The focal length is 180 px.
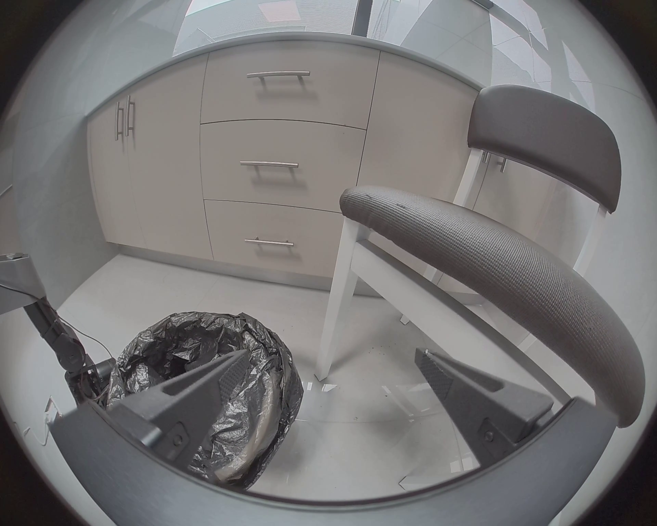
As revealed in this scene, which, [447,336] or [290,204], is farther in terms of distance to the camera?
[290,204]

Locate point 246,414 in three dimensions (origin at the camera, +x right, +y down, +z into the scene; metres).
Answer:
(-0.084, 0.154, 0.136)

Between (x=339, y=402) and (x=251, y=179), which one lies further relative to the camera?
(x=251, y=179)

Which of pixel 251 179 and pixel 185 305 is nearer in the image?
pixel 251 179

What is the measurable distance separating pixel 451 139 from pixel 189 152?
0.723 m

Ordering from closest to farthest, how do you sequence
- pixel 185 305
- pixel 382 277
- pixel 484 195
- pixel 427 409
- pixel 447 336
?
pixel 447 336 → pixel 382 277 → pixel 427 409 → pixel 484 195 → pixel 185 305

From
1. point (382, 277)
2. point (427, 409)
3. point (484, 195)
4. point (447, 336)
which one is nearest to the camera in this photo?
point (447, 336)

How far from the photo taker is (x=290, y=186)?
440 mm

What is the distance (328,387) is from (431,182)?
601 millimetres

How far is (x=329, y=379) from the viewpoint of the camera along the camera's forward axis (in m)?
0.405

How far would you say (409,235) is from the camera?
121 millimetres

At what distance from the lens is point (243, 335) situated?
220 mm

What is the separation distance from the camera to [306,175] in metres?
0.424

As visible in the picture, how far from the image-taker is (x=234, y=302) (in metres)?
0.570

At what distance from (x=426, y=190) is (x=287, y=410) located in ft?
1.822

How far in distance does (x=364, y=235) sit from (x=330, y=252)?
0.347m

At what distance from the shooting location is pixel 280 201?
46.2 cm

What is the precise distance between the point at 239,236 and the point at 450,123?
68.4cm

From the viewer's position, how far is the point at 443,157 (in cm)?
37.6

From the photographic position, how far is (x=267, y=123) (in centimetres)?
35.2

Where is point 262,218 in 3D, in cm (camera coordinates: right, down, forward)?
(-19.3, -12.9, 49.1)

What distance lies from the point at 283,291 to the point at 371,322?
0.342 metres

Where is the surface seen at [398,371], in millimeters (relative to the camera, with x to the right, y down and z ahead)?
(201, 311, 443)
